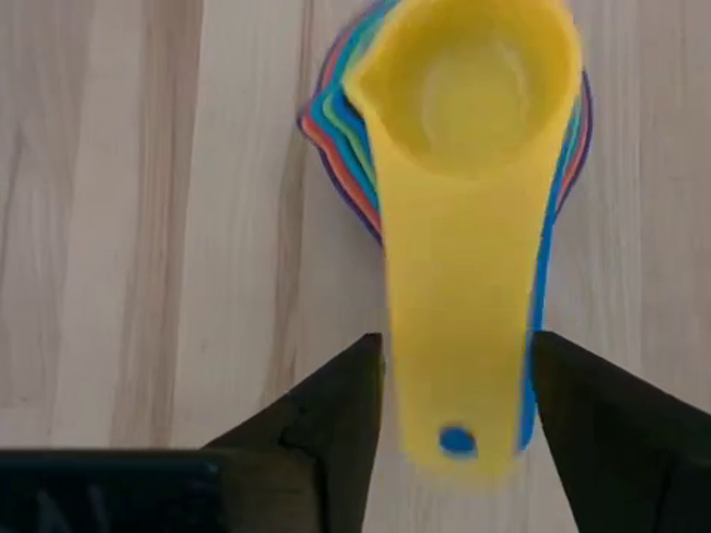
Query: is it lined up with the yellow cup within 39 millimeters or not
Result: no
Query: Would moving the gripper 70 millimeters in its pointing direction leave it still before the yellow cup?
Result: no
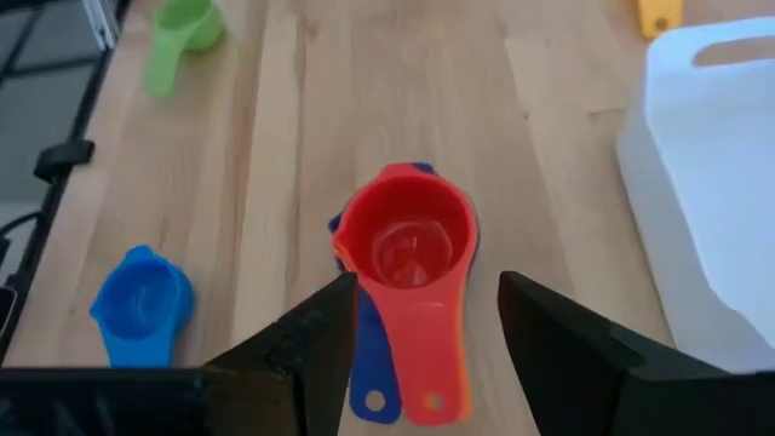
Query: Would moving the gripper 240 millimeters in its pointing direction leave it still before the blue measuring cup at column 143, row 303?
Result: no
